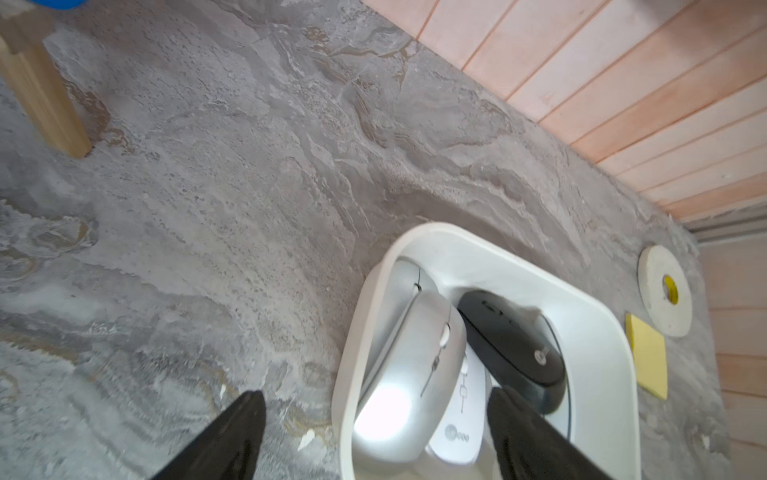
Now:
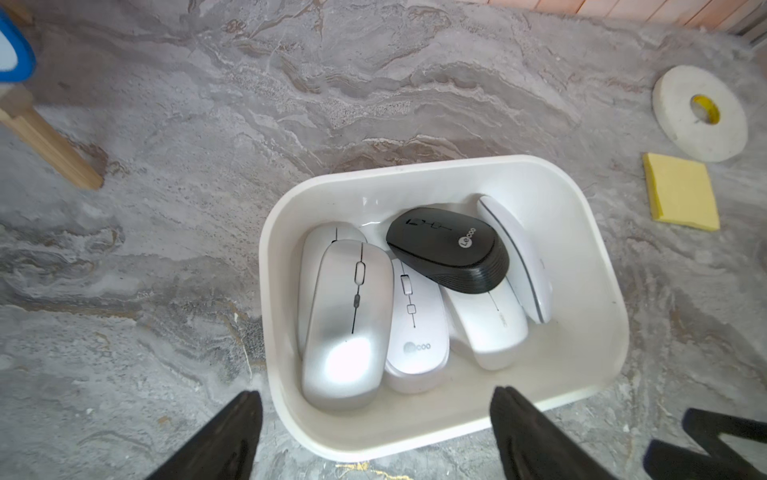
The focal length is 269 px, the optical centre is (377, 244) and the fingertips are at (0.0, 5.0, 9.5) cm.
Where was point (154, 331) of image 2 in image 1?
[100, 387]
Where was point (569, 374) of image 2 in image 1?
out of view
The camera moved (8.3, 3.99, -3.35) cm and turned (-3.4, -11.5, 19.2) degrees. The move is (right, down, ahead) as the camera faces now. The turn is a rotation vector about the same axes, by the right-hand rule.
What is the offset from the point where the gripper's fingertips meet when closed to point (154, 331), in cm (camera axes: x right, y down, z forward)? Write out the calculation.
Same point in image 1: (100, 387)
Lens distortion: small
With the camera's turn undone = (100, 387) rotated by (3.4, 11.5, -19.2) degrees = (245, 410)
Shift in x = 245 - 154 = 91 px
Pixels from centre = 245 - 377 = -132 px
Depth = (focal length · move right - pixels from centre · move ahead) / shift = (269 · 8.3 - (-132) · (-3.35)) / 91 = (2232.7 - 442.2) / 91 = 1790.5 / 91 = 19.7 cm
Right of the camera ≈ -16.3 cm
Down from the camera ≈ 5.9 cm
Offset = (right, down, depth) - fingertips = (-16.3, 5.9, 19.7) - (0.0, 5.0, 9.5) = (-16.3, 0.9, 10.2) cm
Between the fingers? no
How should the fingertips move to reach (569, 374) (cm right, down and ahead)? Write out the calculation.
Same point in image 1: out of view, so can't triangulate
Estimated depth ≈ 18.7 cm
Right of the camera ≈ 13.5 cm
Down from the camera ≈ 8.4 cm
Offset = (right, down, depth) - fingertips = (13.5, 8.4, 18.7) - (0.0, 5.0, 9.5) = (13.5, 3.4, 9.2) cm
Between the fingers? no
